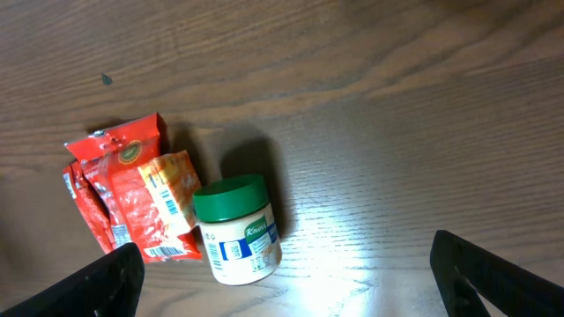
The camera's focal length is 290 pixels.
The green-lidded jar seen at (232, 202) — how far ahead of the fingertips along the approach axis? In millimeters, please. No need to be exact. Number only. 124
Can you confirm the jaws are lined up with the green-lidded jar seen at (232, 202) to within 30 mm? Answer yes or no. No
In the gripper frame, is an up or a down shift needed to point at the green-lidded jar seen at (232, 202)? down
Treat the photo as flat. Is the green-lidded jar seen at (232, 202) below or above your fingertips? Above
